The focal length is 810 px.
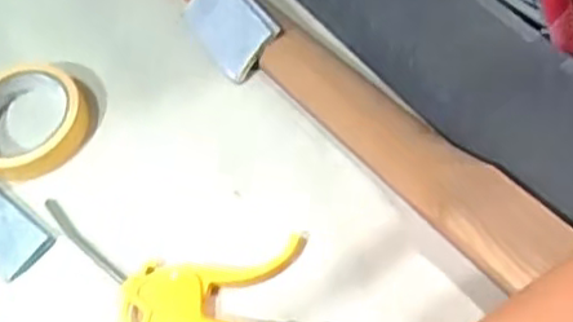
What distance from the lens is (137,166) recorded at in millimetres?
626

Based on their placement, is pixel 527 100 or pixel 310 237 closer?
pixel 527 100

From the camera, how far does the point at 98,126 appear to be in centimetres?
65.3

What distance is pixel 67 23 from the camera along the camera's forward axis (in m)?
0.71

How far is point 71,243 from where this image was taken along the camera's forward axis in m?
0.60

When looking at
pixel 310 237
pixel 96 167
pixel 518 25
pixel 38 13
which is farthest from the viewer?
pixel 38 13

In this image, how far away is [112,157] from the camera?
0.64m

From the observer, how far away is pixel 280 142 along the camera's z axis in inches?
24.15

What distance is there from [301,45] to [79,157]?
19.2 centimetres

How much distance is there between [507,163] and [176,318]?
0.24 metres

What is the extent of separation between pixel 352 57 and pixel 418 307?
0.20 metres

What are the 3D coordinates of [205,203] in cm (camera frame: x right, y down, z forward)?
(-5.8, 3.1, 59.5)

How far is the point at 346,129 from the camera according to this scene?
600 mm

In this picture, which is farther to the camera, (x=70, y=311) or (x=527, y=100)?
(x=70, y=311)

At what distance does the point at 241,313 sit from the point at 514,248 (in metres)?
0.18

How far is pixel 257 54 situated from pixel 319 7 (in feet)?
0.20

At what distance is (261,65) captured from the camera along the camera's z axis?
63.8 centimetres

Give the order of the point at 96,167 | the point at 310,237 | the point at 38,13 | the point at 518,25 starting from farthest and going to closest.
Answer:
the point at 38,13, the point at 96,167, the point at 310,237, the point at 518,25

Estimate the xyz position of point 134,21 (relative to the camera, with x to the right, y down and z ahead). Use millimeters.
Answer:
(-130, -120, 695)

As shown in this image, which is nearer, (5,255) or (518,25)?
(518,25)

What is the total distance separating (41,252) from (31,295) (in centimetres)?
3.2

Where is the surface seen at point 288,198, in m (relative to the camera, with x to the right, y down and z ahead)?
(0.002, 0.027, 0.586)

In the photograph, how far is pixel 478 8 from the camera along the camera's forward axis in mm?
497
